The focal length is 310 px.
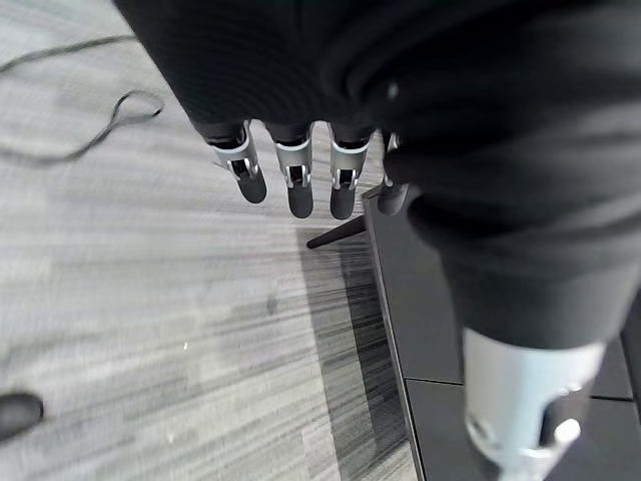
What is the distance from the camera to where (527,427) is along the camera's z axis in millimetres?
84

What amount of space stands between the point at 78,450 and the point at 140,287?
26.3cm

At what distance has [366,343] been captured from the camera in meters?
0.898

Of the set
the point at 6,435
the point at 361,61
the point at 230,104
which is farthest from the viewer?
the point at 6,435

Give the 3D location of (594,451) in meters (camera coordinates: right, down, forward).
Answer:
(0.354, 0.252, 0.405)

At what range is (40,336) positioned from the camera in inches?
18.67

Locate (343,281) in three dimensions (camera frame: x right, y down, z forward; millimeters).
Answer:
(48, 60, 888)

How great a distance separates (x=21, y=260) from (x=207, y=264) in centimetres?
28.2

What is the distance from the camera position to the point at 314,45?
5.6 cm

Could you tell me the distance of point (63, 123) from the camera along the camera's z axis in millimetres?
550

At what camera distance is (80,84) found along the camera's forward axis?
57.8 cm

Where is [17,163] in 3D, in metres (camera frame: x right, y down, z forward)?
(-0.499, -0.157, 0.499)

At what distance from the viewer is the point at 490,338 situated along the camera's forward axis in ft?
0.250

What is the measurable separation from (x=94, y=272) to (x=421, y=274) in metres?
0.571

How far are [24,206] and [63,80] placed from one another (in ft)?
0.833

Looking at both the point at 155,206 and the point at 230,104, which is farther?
the point at 155,206

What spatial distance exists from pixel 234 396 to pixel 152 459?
0.163 metres

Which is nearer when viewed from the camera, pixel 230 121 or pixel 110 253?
pixel 230 121

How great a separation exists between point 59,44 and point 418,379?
0.924 metres

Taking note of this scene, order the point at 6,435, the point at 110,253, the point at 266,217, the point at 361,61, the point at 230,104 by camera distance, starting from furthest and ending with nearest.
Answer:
1. the point at 266,217
2. the point at 110,253
3. the point at 6,435
4. the point at 230,104
5. the point at 361,61

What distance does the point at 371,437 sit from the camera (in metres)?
0.848

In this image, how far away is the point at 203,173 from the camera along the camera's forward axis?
27.17 inches

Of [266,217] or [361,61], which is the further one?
[266,217]
